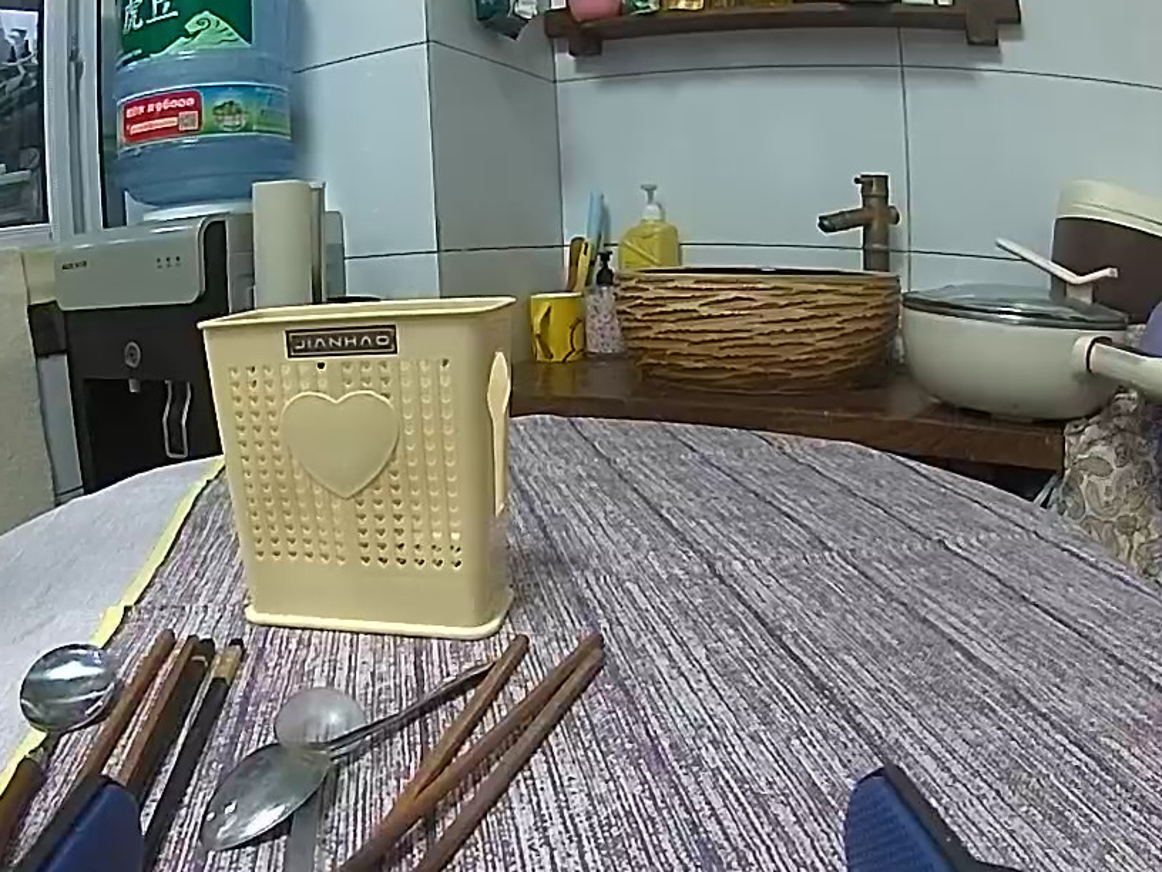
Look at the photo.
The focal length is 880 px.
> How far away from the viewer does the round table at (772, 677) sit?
about 35.8 cm
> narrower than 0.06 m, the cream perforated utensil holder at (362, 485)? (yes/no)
no
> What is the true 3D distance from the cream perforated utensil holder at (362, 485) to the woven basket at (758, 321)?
about 67.6 cm
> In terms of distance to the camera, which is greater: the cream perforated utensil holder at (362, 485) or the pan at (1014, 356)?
the pan
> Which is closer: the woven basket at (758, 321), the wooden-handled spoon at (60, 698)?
the wooden-handled spoon
